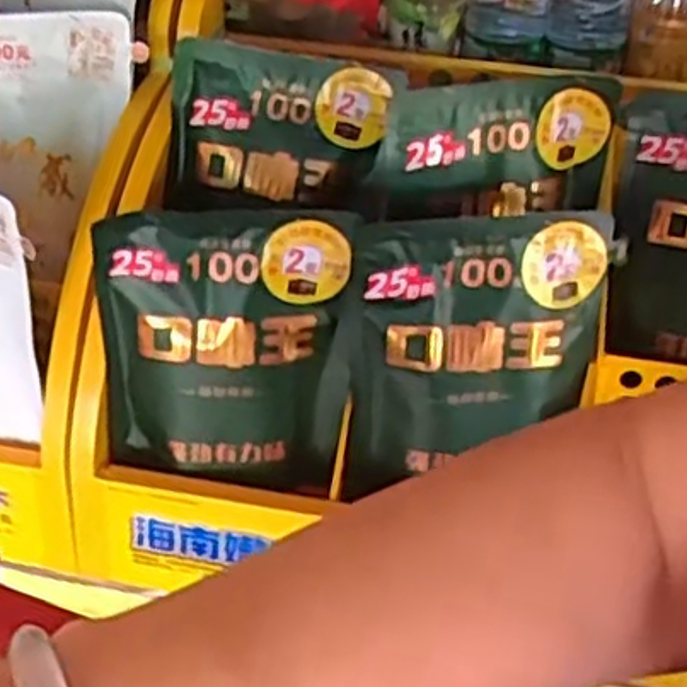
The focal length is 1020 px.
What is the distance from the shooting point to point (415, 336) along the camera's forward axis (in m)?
0.621

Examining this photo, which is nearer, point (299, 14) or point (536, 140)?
point (536, 140)

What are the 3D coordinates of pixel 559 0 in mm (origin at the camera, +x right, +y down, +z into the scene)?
(172, -272, 803)

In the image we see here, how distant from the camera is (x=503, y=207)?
673 millimetres

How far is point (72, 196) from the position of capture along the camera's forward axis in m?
0.718

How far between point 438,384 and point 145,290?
0.615 feet

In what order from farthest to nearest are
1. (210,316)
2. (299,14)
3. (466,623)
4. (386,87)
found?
(299,14)
(386,87)
(210,316)
(466,623)

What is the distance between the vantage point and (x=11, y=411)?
2.160ft

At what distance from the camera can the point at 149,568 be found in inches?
26.92

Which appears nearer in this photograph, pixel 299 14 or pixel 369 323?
pixel 369 323

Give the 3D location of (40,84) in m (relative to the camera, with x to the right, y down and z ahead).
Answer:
(-0.212, -0.181, 0.684)

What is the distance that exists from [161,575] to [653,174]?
16.47 inches

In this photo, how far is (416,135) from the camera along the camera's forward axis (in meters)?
0.631

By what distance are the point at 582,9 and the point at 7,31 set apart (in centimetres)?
44.4

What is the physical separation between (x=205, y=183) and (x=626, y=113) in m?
0.282

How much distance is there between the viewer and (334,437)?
66.5 centimetres

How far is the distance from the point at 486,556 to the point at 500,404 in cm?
34.1

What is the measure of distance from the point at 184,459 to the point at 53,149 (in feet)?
0.788

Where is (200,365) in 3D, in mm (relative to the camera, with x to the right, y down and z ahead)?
(-88, 14, 622)

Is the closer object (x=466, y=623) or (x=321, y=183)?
(x=466, y=623)

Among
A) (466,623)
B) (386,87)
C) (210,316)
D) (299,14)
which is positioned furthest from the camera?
(299,14)

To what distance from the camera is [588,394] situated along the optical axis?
0.668 meters

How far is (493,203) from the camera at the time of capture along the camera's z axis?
671 mm
